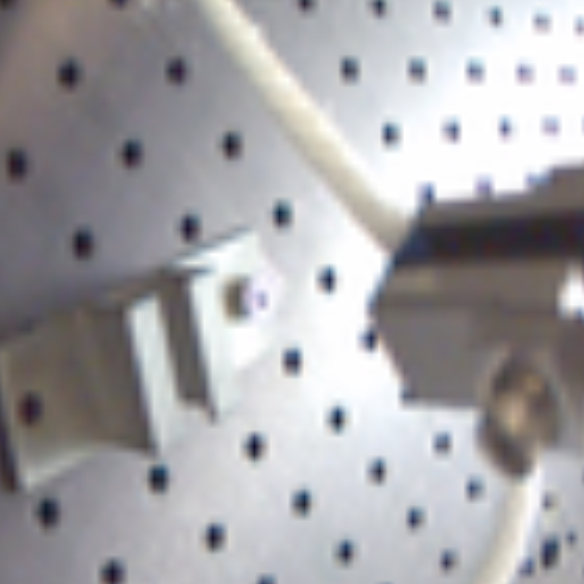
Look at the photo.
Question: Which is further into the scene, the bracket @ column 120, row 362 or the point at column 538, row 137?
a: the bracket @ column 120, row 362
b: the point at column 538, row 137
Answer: b

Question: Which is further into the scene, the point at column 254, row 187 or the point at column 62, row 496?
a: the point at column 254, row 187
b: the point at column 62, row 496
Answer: a

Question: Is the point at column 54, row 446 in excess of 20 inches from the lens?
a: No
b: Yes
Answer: a

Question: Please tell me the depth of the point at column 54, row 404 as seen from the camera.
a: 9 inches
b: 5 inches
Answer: a

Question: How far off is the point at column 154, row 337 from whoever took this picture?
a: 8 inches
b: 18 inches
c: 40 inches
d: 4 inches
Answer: a

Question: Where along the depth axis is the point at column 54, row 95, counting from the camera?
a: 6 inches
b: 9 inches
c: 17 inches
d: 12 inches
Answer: b

